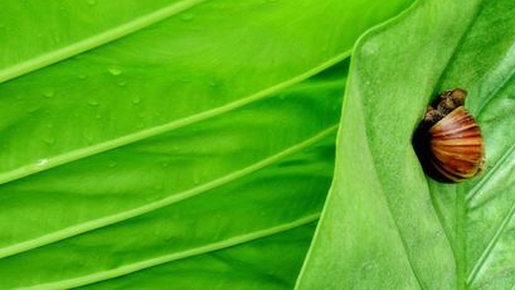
The snail shell at x=450, y=140 is at a depth of 18 in.
The snail shell at x=450, y=140 is roughly 1 in across.
